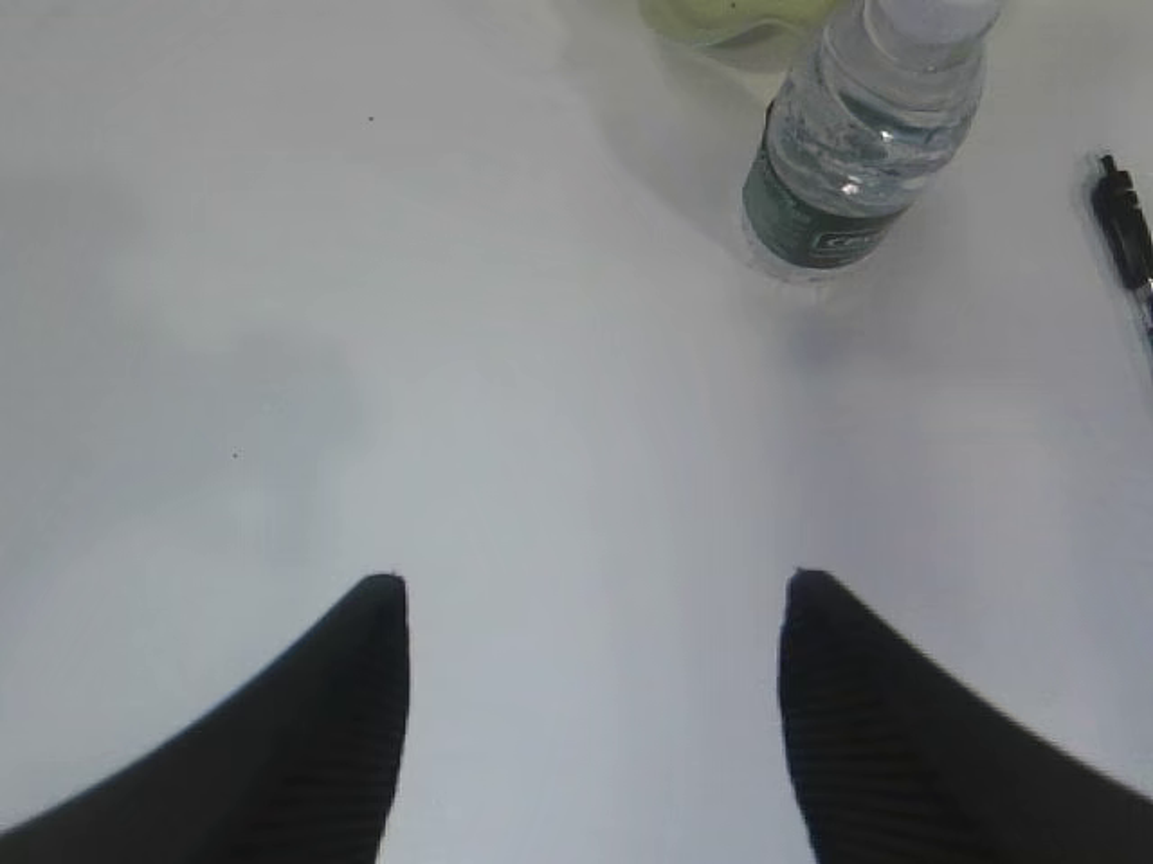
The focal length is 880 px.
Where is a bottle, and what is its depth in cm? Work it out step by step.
Pixel: (863, 144)
Endpoints: (786, 73), (945, 165)
Apparent size = √((945 - 786)² + (165 - 73)²) = 184 px
True size ≈ 5.8 cm
Depth = focal length × true size / apparent size = 880 × 5.8 / 184 = 27.7 cm
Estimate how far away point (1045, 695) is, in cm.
34.8
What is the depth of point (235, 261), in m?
0.398
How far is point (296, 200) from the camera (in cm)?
40.2
